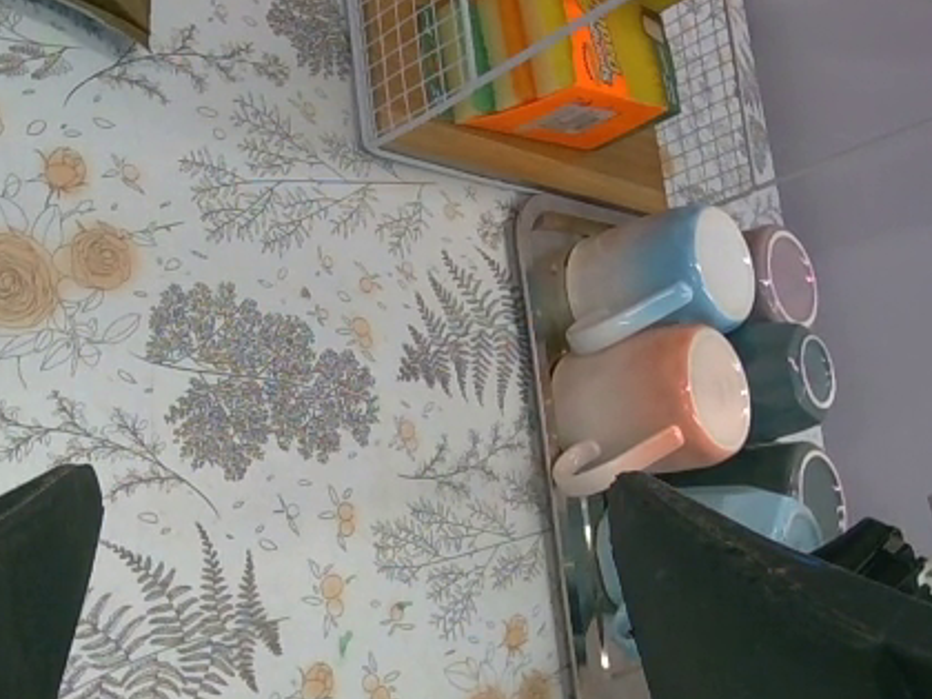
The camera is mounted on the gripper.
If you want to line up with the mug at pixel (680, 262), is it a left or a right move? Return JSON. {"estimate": "right"}
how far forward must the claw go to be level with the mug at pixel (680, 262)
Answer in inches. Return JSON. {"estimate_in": 11.8}
